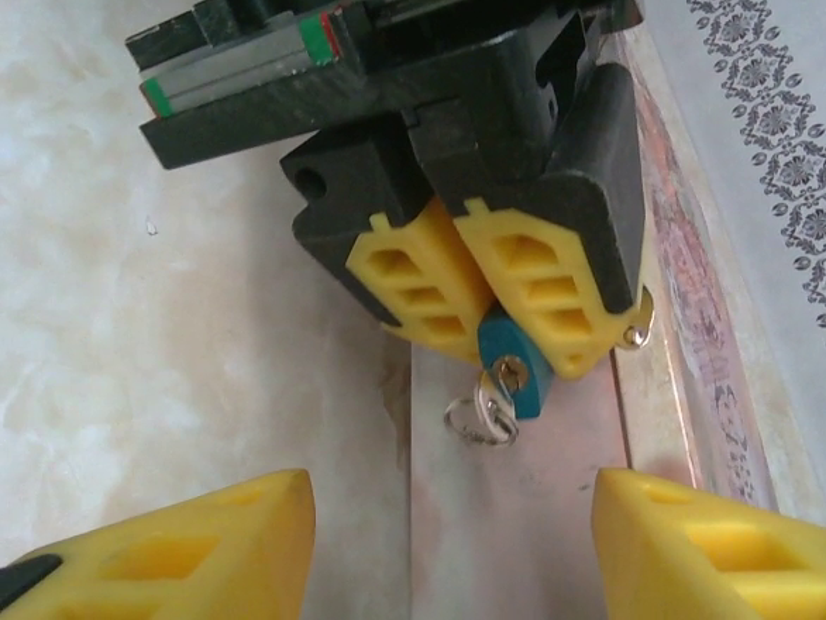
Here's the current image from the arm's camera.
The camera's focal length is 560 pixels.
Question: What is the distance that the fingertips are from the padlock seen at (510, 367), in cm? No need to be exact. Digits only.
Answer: 3

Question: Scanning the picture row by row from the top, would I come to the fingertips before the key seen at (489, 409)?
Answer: no

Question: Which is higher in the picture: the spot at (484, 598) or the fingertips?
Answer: the fingertips

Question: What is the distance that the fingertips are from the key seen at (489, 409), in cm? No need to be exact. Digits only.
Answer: 3

